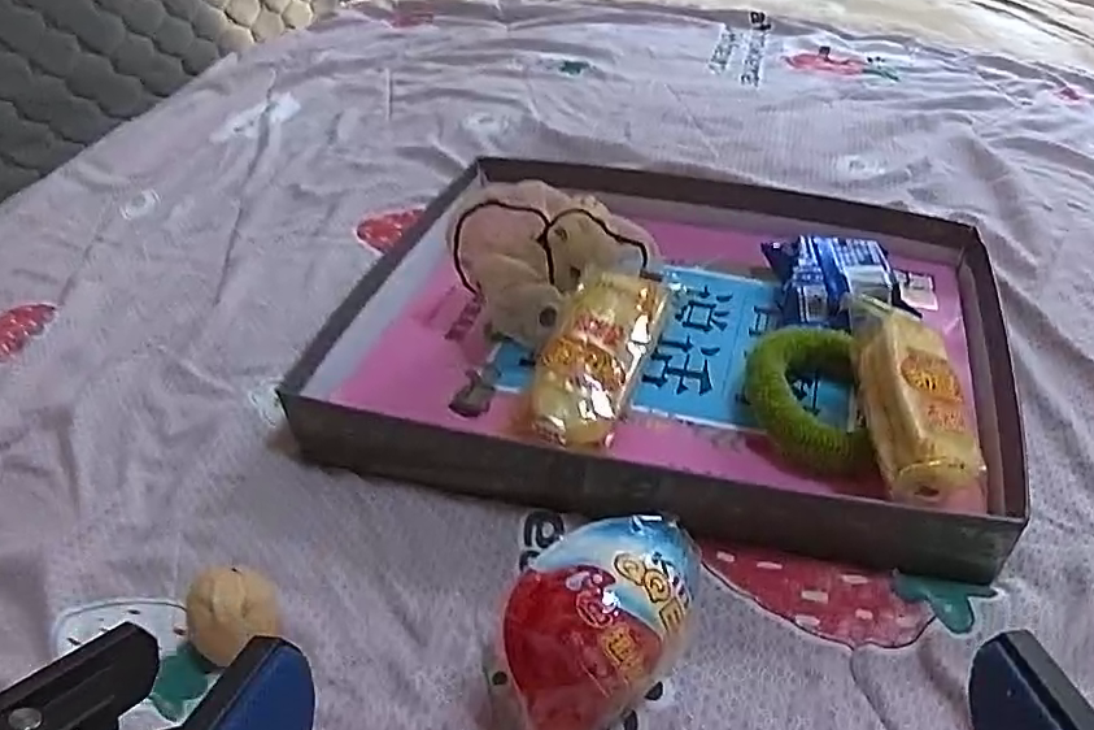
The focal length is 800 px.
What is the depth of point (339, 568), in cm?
27.9
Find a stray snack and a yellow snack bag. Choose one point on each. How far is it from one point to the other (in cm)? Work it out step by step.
Stray snack: pixel (600, 613), depth ≈ 21.4 cm
Yellow snack bag: pixel (585, 378), depth ≈ 31.6 cm
Gap in the image plane ≈ 6.9 cm
Depth gap = 31.6 - 21.4 = 10.2 cm
Total distance = √(gap in the image plane² + depth gap²) = √(6.9² + 10.2²) = 12.3 cm
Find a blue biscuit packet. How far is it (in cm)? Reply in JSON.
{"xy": [823, 273], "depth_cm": 38.6}
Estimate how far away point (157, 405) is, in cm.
33.6
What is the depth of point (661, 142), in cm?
54.1
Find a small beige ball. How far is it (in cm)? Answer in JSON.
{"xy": [232, 602], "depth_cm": 23.4}
